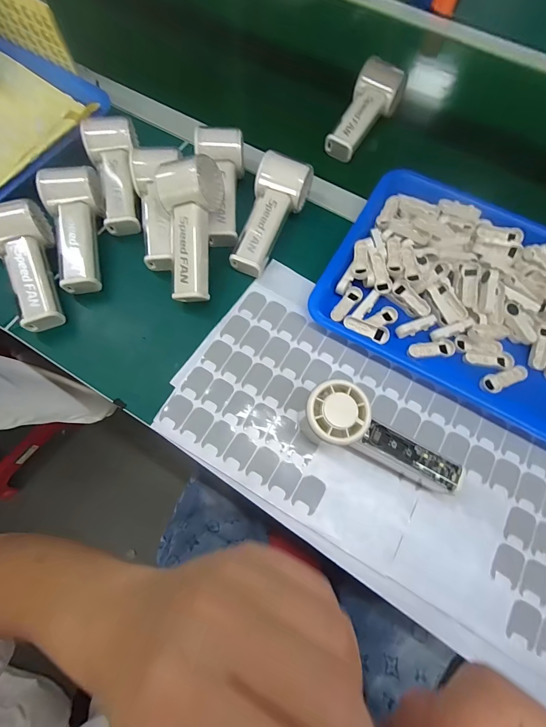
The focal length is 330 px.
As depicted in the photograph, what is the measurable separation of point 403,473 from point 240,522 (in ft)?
0.977

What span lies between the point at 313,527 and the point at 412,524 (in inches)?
3.71

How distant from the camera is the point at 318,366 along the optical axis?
14.47 inches

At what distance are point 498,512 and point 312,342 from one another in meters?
0.246

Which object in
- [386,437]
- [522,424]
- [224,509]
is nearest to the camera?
[386,437]

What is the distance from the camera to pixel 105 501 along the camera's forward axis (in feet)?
3.674

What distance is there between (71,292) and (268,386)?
10.10 inches

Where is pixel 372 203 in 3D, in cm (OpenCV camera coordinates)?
(12.4, -19.9, 41.6)

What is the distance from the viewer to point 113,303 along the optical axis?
405mm

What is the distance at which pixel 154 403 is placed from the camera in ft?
1.159

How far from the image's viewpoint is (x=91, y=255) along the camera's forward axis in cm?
39.6

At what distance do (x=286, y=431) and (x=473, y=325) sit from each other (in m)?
0.236

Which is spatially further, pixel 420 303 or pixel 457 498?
pixel 420 303

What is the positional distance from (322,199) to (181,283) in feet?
0.732

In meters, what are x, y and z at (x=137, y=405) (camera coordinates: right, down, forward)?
(-0.143, 0.044, 0.353)

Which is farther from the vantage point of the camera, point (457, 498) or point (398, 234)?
point (398, 234)

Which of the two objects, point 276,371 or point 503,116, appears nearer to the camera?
point 276,371

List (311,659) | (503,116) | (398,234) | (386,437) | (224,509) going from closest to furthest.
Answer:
1. (311,659)
2. (386,437)
3. (398,234)
4. (224,509)
5. (503,116)

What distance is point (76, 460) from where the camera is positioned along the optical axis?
1.076 m

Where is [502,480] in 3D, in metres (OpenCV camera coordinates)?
(0.228, 0.116, 0.332)

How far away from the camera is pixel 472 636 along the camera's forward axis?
0.290 metres

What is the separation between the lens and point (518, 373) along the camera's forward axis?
1.186 feet

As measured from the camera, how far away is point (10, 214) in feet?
1.197
